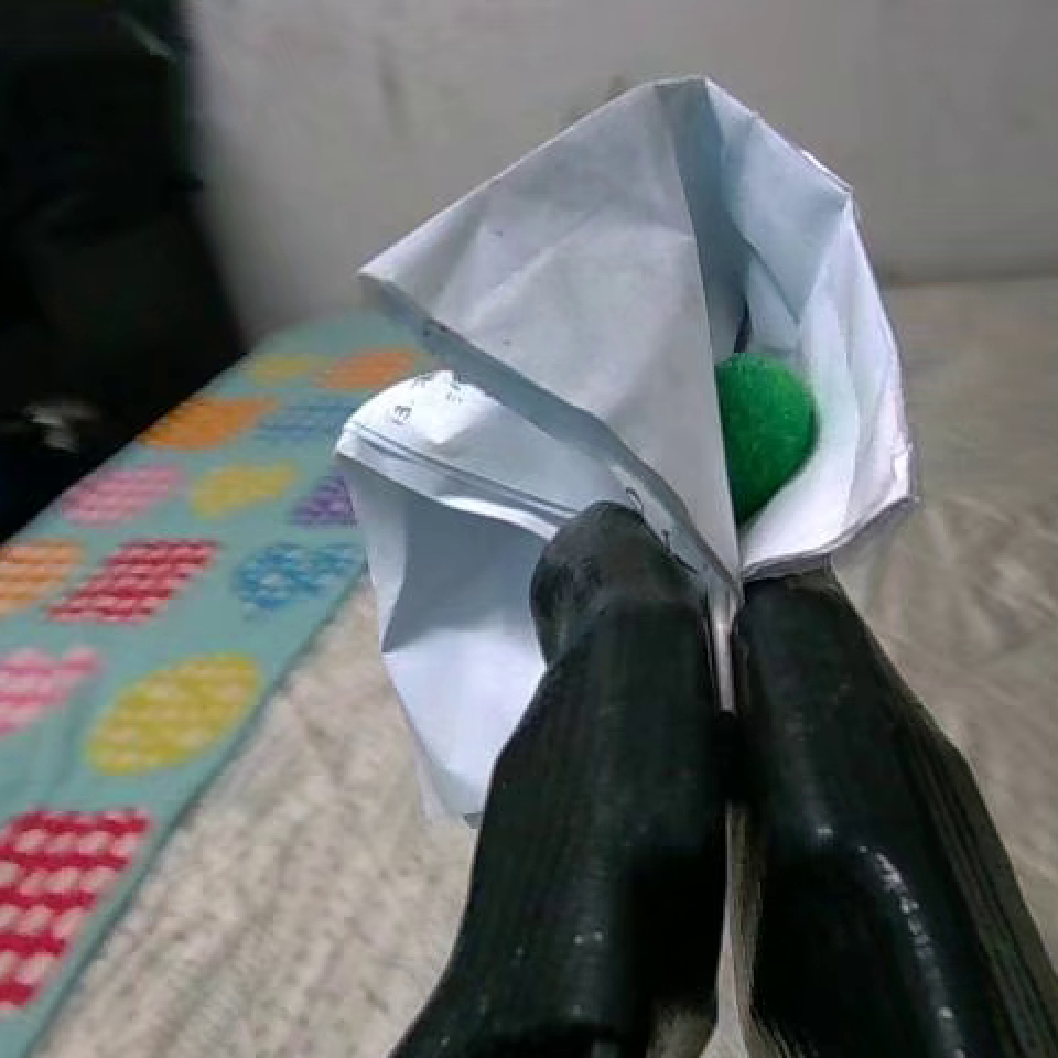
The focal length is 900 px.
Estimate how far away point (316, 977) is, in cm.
49.5
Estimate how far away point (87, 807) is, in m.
0.63
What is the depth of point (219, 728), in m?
0.68
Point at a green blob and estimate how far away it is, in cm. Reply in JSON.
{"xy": [765, 402], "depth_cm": 10.4}
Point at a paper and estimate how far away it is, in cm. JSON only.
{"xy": [578, 292], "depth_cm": 9.3}
